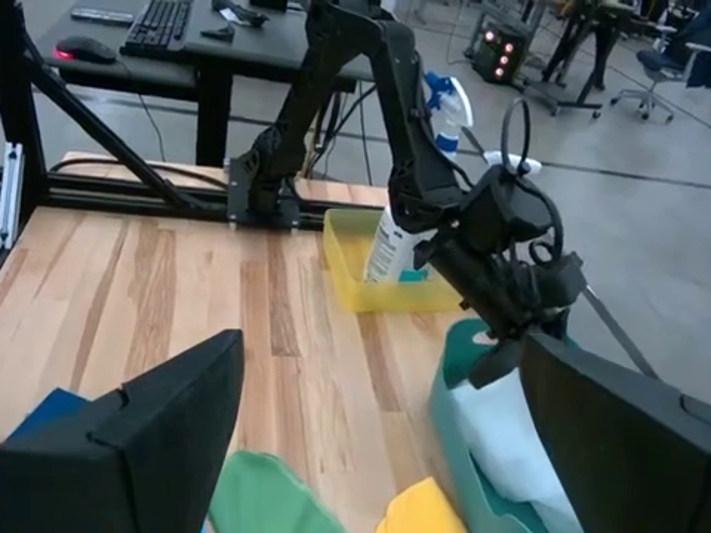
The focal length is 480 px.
**Question:** Can you tell how far the spot at <485, 131> is from the camera? Use mm. Reply in plain English.
**Answer:** The spot at <485, 131> is at a depth of 4077 millimetres.

**Question:** please estimate depth for the spot at <356, 299>
Use mm. Reply in plain English.
**Answer:** From the lens, the spot at <356, 299> is about 723 millimetres away.

**Question:** Which lies at a shorter distance from the camera: the spot at <273, 376> or the spot at <342, 194>? Reply in plain English.
**Answer:** Checking the spot at <273, 376> against the spot at <342, 194>, the one with less depth is the spot at <273, 376>.

**Question:** Estimate the distance that separates the spot at <356, 299> and the spot at <485, 131>. Use mm. Reply in plain English.
**Answer:** The estimated distance from the spot at <485, 131> to the spot at <356, 299> is 3721 millimetres.

**Question:** Order the spot at <649, 228> and the spot at <251, 437> by distance to the camera: which is closest? Reply in plain English.
**Answer:** In the comparison between the spot at <649, 228> and the spot at <251, 437>, the closer to the camera is the spot at <251, 437>.

**Question:** what depth is the spot at <526, 510> at
Use mm. Reply in plain English.
**Answer:** The estimated depth of the spot at <526, 510> from the camera is 553 millimetres.

